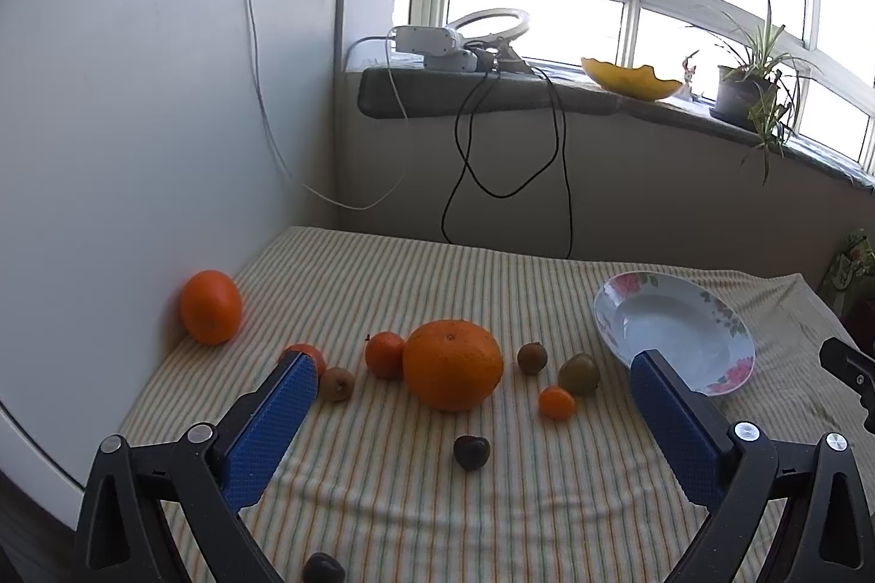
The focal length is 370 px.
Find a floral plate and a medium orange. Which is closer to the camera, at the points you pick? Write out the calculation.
Floral plate: at (641, 311), depth ≈ 36.0 cm
Medium orange: at (452, 362), depth ≈ 24.0 cm
Compare the depths: 24.0 < 36.0
Closer to the camera: medium orange
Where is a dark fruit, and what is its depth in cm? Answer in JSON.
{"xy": [473, 450], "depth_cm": 21.0}
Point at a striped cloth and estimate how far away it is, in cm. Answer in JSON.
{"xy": [577, 519], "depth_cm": 18.2}
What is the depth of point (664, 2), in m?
1.003
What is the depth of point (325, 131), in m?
0.557
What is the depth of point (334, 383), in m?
0.245
